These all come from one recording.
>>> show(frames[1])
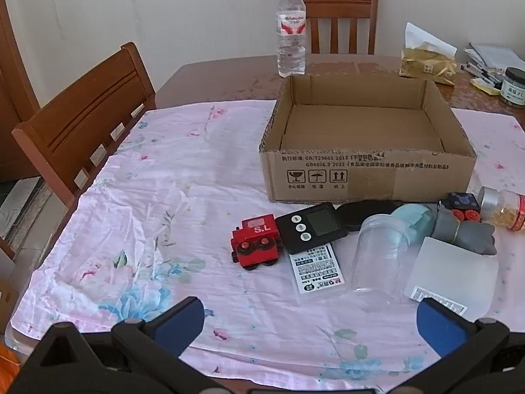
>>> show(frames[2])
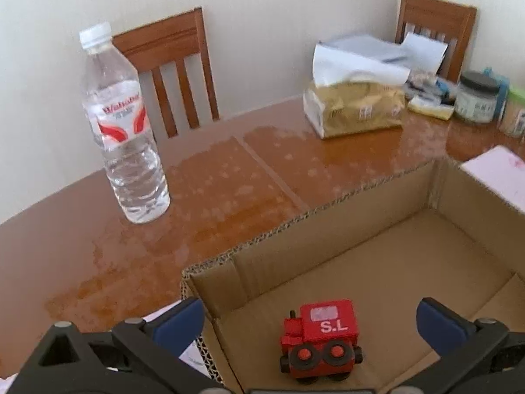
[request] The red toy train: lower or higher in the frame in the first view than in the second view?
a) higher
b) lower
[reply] a) higher
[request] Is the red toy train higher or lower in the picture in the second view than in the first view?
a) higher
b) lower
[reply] b) lower
